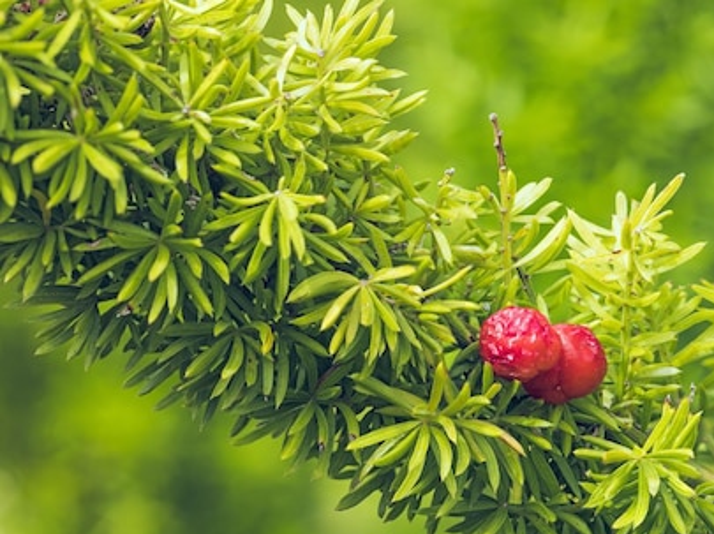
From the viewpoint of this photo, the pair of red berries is 213 mm away.
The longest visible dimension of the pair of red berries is 14 mm.
